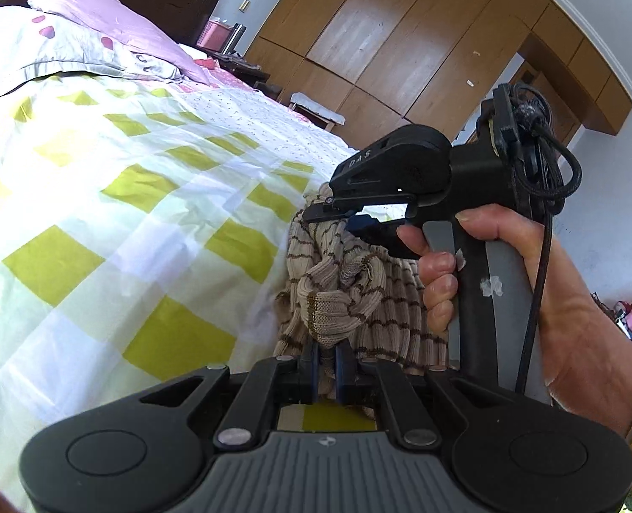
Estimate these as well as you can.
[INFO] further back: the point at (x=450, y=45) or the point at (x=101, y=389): the point at (x=450, y=45)
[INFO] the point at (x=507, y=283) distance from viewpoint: 148 millimeters
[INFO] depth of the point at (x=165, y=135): 360 millimeters
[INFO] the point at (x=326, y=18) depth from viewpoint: 1825 millimeters
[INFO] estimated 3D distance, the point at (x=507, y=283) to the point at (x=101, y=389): 217 millimeters
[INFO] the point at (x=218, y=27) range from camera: 1179 millimeters
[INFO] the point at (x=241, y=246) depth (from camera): 262 millimeters
